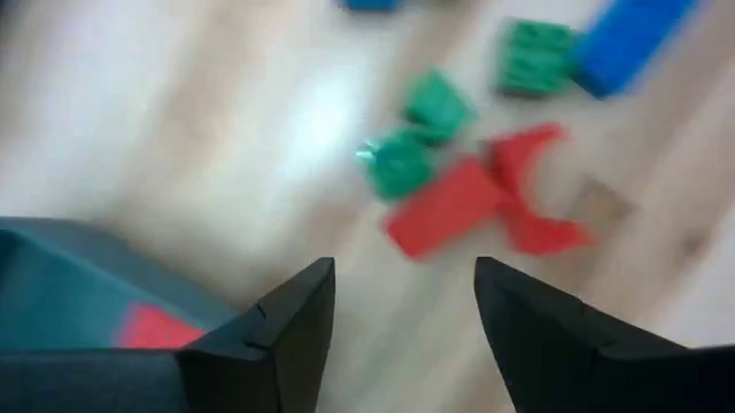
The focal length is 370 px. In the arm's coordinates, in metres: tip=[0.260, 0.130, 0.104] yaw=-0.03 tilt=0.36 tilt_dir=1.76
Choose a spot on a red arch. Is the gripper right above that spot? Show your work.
Red arch: pixel (513, 184)
Going straight down, the gripper lands at: (403, 245)
Error right in the image ≈ 0.054 m
Error up in the image ≈ 0.032 m
Image right, in the arm's axes = (cos(yaw), sin(yaw)) = (cos(-0.03), sin(-0.03)) = (1.000, -0.030)
Image up, in the arm's axes = (-sin(yaw), cos(yaw)) = (0.030, 1.000)
Move = error right × image right + error up × image up = 0.054 × (1.000, -0.030) + 0.032 × (0.030, 1.000) = (0.055, 0.030) m
Goal = tip + move = (0.260, 0.130) + (0.055, 0.030) = (0.315, 0.160) m
Length of the move = √(0.055² + 0.030²) = 0.063 m
Lined up (within 0.02 m)? 0.063 ≥ 0.02, so no
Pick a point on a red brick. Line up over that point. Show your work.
Red brick: pixel (442, 212)
Going straight down, the gripper lands at: (403, 245)
Error right in the image ≈ 0.020 m
Error up in the image ≈ 0.018 m
Image right, in the arm's axes = (cos(yaw), sin(yaw)) = (cos(-0.03), sin(-0.03)) = (1.000, -0.030)
Image up, in the arm's axes = (-sin(yaw), cos(yaw)) = (0.030, 1.000)
Move = error right × image right + error up × image up = 0.020 × (1.000, -0.030) + 0.018 × (0.030, 1.000) = (0.021, 0.017) m
Goal = tip + move = (0.260, 0.130) + (0.021, 0.017) = (0.281, 0.147) m
Length of the move = √(0.021² + 0.017²) = 0.027 m
Lined up to begin with (within 0.02 m)? 0.027 ≥ 0.02, so no
